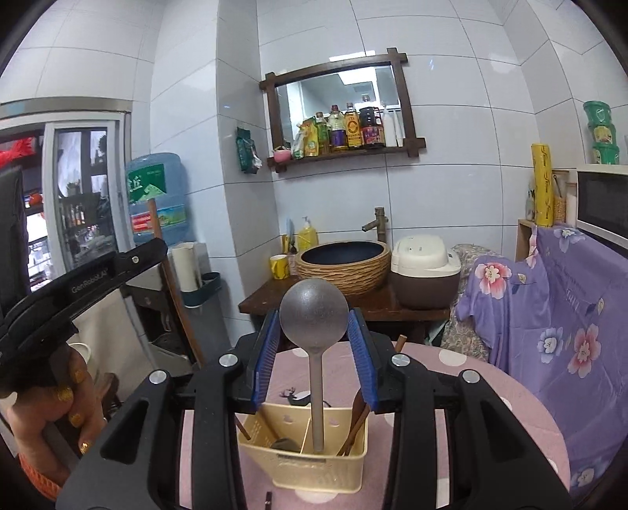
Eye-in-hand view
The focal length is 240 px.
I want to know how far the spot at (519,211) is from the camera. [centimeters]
Approximately 86.9 cm.
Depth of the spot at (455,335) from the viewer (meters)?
0.661 m from the camera.
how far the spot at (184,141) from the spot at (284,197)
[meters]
Somewhere around 0.594 m.
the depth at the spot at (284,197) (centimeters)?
It's 124.4 cm away.
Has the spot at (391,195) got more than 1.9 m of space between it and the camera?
no
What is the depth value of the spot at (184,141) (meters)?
I'd say 0.880 m.
